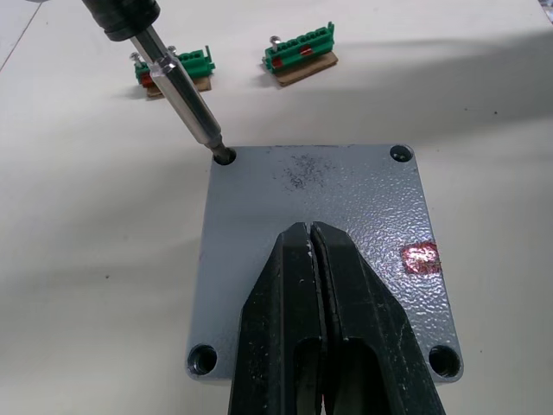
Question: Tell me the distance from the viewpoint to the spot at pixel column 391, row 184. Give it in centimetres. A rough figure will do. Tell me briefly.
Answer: About 11 cm from the camera.

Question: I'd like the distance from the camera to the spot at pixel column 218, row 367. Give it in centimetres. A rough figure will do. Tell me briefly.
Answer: Around 8 cm.

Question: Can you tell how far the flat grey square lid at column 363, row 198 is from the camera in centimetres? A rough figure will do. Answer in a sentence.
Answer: The depth is 11 cm.

